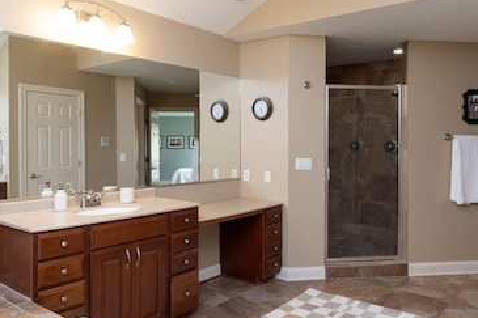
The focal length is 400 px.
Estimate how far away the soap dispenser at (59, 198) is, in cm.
261.3
